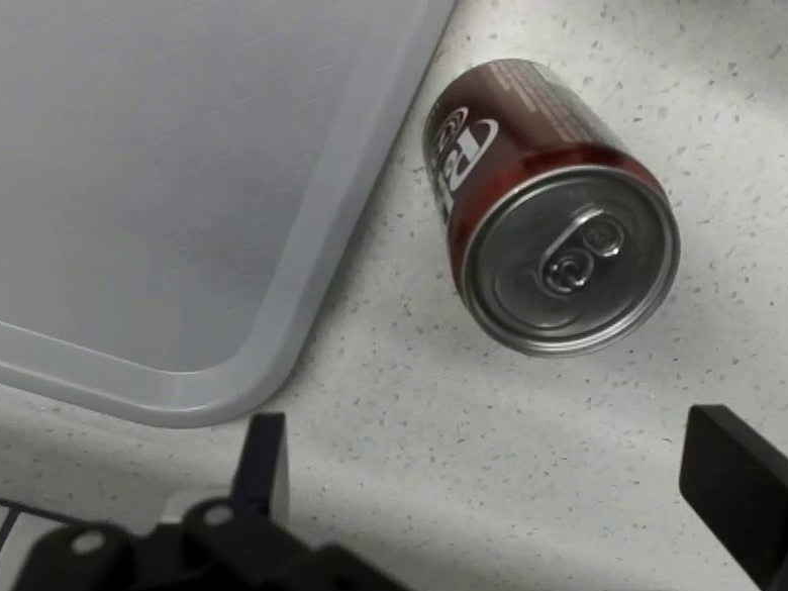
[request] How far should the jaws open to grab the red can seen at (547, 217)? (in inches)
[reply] 2.0 in.
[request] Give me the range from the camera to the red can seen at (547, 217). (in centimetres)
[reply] 17.8 cm.
